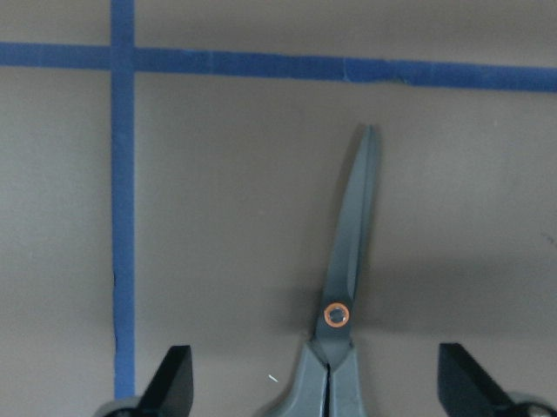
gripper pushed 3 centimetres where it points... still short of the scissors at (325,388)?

no

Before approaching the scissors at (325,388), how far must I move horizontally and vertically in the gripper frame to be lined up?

right 0.7 centimetres; down 2.4 centimetres

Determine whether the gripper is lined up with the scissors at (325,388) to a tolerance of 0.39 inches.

no

